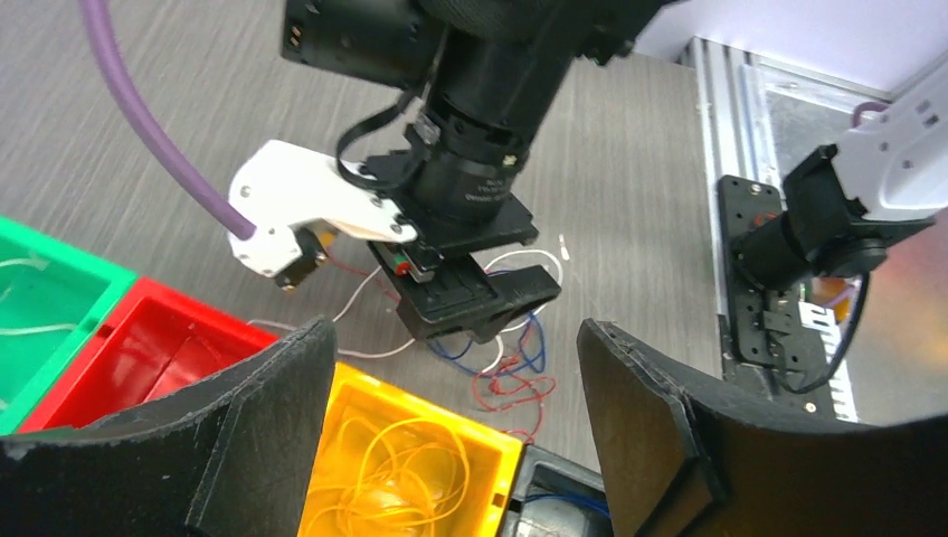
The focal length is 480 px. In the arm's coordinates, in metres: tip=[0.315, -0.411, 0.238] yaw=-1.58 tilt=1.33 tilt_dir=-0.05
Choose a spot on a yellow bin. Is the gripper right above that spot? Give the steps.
Yellow bin: pixel (416, 467)
Where the gripper would land: (423, 410)
Offset right in the image: about 0.002 m
Offset up in the image: about -0.026 m
Image right, in the arm's axes = (cos(yaw), sin(yaw)) = (cos(-1.58), sin(-1.58)) = (-0.009, -1.000)
Image up, in the arm's axes = (-sin(yaw), cos(yaw)) = (1.000, -0.009)
Move = offset right * image right + offset up * image up = 0.002 * (-0.009, -1.000) + (-0.026) * (1.000, -0.009) = (-0.026, -0.002) m
Goal = tip + move = (0.315, -0.411) + (-0.026, -0.002) = (0.289, -0.413) m
Length of the move = sqrt((-0.026)^2 + (-0.002)^2) = 0.026 m
Lined up (within 0.02 m)? 0.026 >= 0.02, so no
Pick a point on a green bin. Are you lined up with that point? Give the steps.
Green bin: pixel (74, 280)
Where the gripper would land: (423, 410)
Offset right in the image: about -0.220 m
Offset up in the image: about 0.076 m
Image right, in the arm's axes = (cos(yaw), sin(yaw)) = (cos(-1.58), sin(-1.58)) = (-0.009, -1.000)
Image up, in the arm's axes = (-sin(yaw), cos(yaw)) = (1.000, -0.009)
Move = offset right * image right + offset up * image up = -0.220 * (-0.009, -1.000) + 0.076 * (1.000, -0.009) = (0.078, 0.219) m
Goal = tip + move = (0.315, -0.411) + (0.078, 0.219) = (0.393, -0.192) m
Length of the move = sqrt(0.078^2 + 0.219^2) = 0.232 m
Lined up (within 0.02 m)? 0.232 >= 0.02, so no
